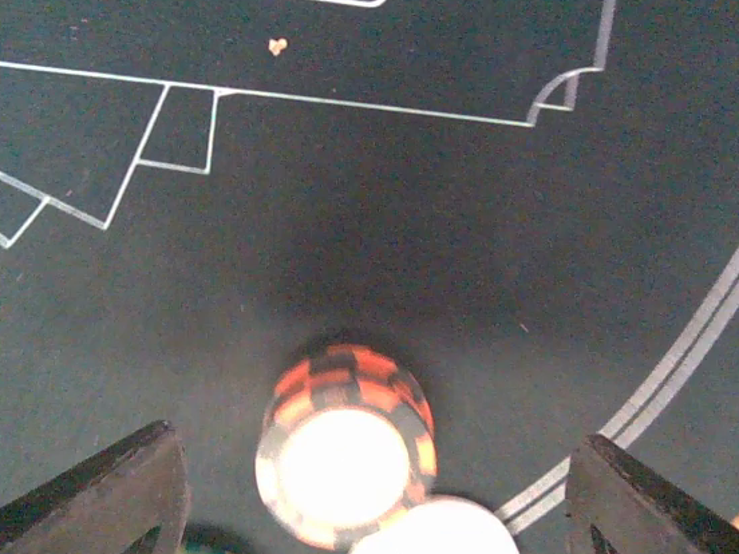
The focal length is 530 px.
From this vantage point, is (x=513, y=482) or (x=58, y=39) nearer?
(x=58, y=39)

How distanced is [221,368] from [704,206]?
12.3cm

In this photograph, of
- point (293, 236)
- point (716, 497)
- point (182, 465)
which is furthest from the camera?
point (716, 497)

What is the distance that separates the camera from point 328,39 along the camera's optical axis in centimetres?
11.2

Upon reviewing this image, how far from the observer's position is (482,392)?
130 millimetres

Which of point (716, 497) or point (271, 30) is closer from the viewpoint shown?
point (271, 30)

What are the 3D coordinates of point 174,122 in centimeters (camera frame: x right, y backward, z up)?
(-4.2, -11.3, 3.3)

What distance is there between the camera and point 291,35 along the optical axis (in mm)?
111

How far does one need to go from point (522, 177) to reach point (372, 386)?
0.06m

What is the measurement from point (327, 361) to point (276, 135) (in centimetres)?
5.2

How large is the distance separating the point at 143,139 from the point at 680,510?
11.6 centimetres

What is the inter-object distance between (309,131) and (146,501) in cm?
7.8

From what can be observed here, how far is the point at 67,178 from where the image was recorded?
114mm

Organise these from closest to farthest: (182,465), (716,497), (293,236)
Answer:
(182,465) → (293,236) → (716,497)

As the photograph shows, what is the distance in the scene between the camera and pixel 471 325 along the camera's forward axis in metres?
0.13

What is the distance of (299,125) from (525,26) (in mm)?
55

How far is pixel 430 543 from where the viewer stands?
13.2cm

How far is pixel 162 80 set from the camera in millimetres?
111

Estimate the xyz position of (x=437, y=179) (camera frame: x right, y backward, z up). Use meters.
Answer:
(0.015, -0.120, 0.022)

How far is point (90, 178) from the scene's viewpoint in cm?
11.4

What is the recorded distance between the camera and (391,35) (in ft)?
0.37

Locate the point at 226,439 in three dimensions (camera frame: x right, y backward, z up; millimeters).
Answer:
(-35, -128, -39)

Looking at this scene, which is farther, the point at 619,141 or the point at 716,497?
the point at 716,497
